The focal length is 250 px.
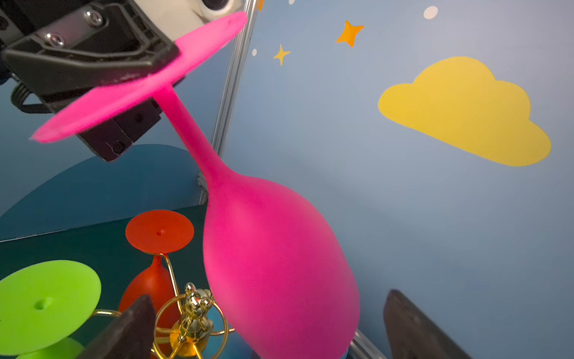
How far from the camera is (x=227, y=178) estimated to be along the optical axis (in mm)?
116

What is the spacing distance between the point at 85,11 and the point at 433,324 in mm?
185

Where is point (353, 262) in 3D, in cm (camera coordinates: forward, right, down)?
(60.2, 14.5, 17.1)

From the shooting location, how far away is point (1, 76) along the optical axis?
151 mm

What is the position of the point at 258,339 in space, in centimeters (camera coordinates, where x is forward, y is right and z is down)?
(13.2, -1.5, 7.4)

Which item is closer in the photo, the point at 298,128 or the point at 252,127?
the point at 298,128

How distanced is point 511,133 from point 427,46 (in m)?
0.19

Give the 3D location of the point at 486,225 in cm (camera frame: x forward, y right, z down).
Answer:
(44.7, 31.7, 6.7)

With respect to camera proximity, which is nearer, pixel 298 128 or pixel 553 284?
pixel 553 284

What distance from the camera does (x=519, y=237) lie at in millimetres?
424

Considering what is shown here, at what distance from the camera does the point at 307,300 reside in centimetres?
12.6

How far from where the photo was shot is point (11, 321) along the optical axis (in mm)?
167

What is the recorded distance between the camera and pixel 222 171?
0.375ft

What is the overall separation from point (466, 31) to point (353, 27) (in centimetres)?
20.5

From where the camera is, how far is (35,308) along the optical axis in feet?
0.59

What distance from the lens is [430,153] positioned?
19.01 inches

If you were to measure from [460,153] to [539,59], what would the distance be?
15.2 cm

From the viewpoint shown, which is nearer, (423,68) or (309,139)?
(423,68)

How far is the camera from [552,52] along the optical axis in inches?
14.83

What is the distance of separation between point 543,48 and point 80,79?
1.792 feet

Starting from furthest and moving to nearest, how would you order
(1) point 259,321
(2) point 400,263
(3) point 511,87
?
(2) point 400,263 > (3) point 511,87 > (1) point 259,321

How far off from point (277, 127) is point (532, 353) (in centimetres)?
61.0

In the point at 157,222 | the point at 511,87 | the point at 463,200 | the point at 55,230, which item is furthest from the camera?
the point at 55,230
